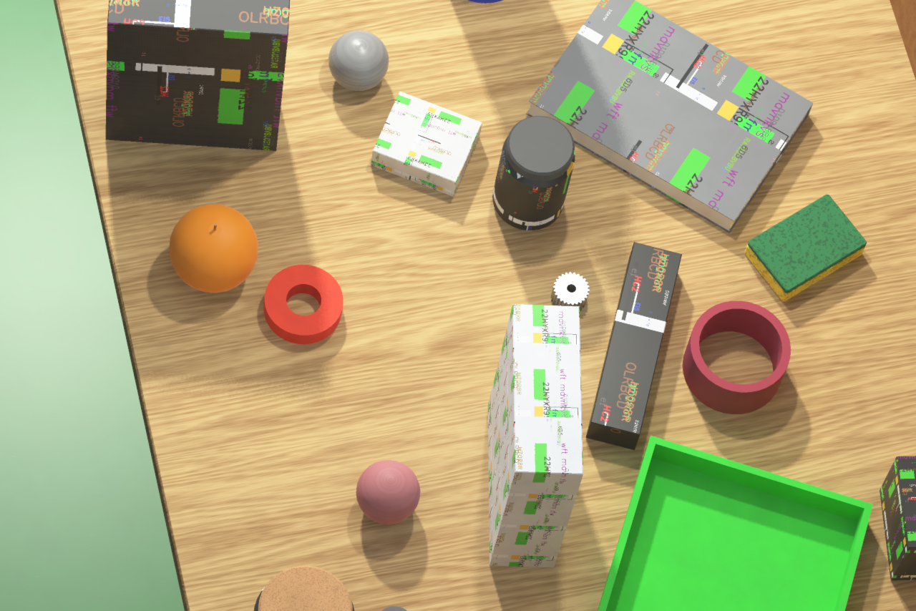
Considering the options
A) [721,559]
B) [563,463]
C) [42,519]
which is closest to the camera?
[563,463]

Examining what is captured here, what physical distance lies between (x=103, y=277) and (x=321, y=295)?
1078 millimetres

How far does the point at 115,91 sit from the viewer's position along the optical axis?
3.26 meters

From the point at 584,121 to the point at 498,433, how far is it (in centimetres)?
36.6

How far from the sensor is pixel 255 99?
128.79 inches

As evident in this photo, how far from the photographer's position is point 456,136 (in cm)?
335.0

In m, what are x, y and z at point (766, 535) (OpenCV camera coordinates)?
(0.276, 0.206, 3.229)

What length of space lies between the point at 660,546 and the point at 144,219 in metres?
0.56

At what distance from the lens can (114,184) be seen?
3326 mm

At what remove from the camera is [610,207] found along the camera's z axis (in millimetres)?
3365

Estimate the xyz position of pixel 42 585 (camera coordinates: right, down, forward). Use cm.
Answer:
(-47.5, 32.1, 413.0)

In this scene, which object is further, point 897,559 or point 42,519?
point 42,519

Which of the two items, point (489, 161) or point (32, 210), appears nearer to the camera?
point (489, 161)

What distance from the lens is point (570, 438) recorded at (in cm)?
302.7

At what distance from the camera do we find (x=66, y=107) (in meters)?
4.41

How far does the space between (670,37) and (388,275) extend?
366mm

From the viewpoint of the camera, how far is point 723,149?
3374 mm
